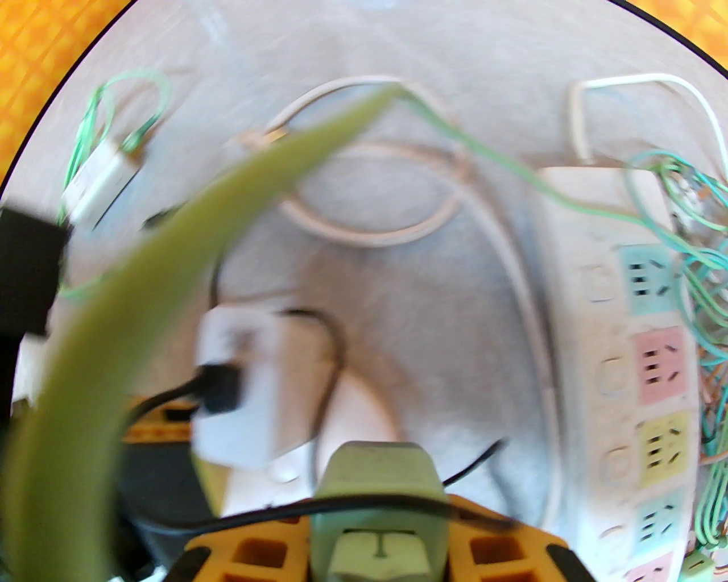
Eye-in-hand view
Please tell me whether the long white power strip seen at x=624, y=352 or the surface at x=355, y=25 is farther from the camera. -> The surface at x=355, y=25
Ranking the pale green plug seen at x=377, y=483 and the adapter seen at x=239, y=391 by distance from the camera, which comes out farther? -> The adapter
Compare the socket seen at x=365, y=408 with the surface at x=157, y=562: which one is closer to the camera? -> The surface at x=157, y=562
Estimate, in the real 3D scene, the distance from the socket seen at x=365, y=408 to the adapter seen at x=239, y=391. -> 8.7 cm
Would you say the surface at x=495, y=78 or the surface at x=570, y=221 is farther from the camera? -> The surface at x=495, y=78
